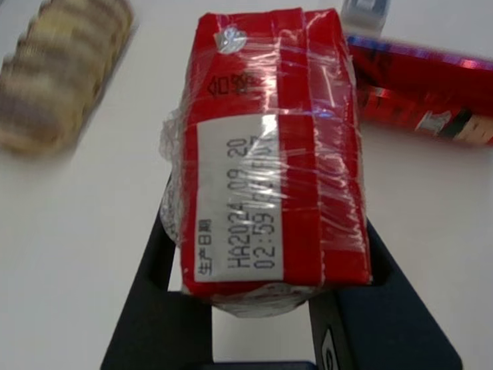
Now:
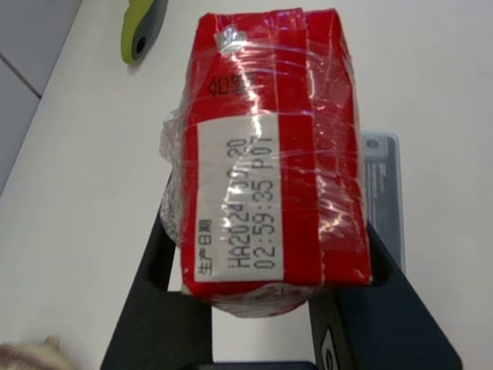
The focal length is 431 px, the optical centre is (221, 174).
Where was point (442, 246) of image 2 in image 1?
out of view
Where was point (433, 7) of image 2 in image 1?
out of view
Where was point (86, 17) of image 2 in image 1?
out of view
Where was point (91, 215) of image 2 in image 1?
out of view
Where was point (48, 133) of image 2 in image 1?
out of view
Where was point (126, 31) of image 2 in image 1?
out of view
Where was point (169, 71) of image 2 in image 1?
out of view
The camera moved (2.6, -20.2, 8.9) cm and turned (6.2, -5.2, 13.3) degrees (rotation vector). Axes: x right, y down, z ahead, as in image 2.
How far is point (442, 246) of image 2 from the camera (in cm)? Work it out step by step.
Match in image 1: out of view, so can't triangulate
Depth by eye ≈ 27.2 cm
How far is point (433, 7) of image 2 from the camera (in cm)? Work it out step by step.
Match in image 1: out of view, so can't triangulate
Depth by eye ≈ 34.9 cm
